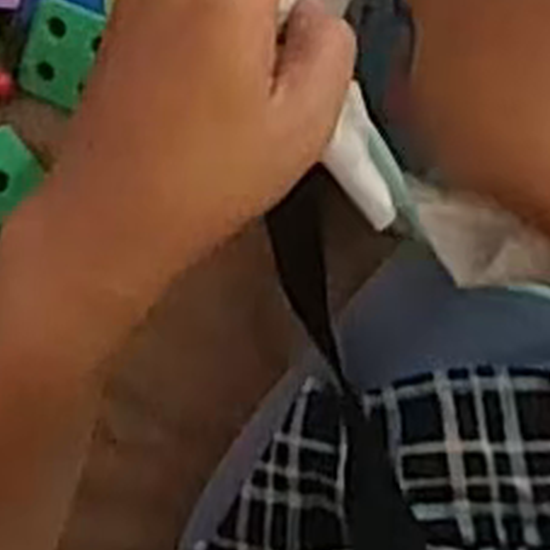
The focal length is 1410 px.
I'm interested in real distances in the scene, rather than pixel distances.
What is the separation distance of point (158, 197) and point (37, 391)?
7.2 cm

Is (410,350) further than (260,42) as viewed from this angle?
Yes

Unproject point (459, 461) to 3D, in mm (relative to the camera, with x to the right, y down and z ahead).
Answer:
(74, 74, 575)

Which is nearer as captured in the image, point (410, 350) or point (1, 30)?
point (410, 350)

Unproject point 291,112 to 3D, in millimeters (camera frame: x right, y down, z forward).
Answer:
(5, -46, 398)

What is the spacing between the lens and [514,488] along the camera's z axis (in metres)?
0.572

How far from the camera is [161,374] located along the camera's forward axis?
717 mm

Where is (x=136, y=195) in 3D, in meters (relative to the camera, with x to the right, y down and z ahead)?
(-0.037, -0.022, 0.379)

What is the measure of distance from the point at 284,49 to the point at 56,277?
95 millimetres

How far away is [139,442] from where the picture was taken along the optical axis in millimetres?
725

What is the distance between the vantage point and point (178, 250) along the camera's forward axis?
1.267ft

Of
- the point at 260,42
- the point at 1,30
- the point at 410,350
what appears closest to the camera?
the point at 260,42

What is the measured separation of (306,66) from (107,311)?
0.091m

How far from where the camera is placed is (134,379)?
719 mm

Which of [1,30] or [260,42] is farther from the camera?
[1,30]

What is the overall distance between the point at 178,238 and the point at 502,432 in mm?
232

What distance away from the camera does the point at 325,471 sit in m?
0.581

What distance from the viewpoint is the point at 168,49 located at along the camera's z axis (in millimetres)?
374

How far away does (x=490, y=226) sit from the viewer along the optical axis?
479 mm

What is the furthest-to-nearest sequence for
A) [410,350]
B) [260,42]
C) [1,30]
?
[1,30] → [410,350] → [260,42]

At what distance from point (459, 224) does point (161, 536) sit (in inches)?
11.61

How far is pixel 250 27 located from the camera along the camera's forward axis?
0.379 meters

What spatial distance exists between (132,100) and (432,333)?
0.838ft
